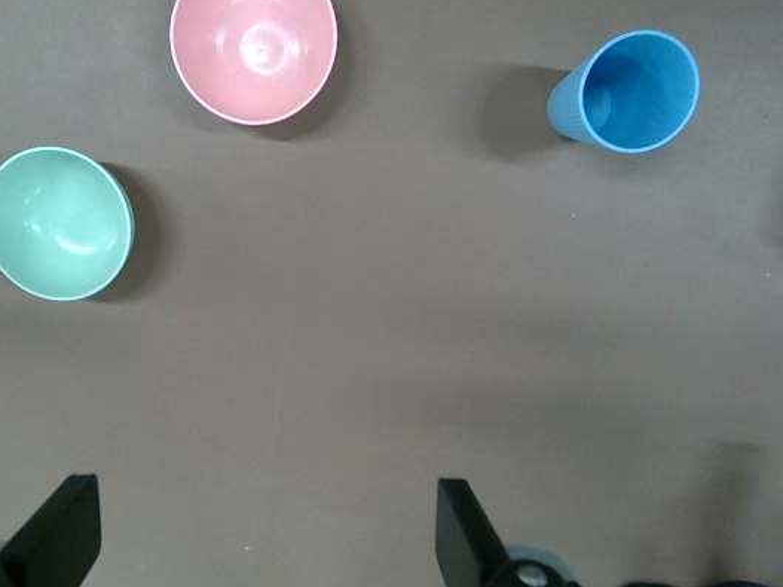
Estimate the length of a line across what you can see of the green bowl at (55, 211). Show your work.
Physical size: about 13.5 cm
Edges: (57, 147), (57, 299)
Apparent size = 299 - 147 = 152 px
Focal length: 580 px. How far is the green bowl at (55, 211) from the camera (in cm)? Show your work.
Distance = focal length * physical size / apparent size = 580 * 13.5 / 152 = 51.5 cm
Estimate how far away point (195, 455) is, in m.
0.597
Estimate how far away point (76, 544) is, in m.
0.135
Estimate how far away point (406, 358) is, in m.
0.560
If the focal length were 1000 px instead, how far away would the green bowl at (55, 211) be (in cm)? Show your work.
Distance = focal length * physical size / apparent size = 1000 * 13.5 / 152 = 88.8 cm
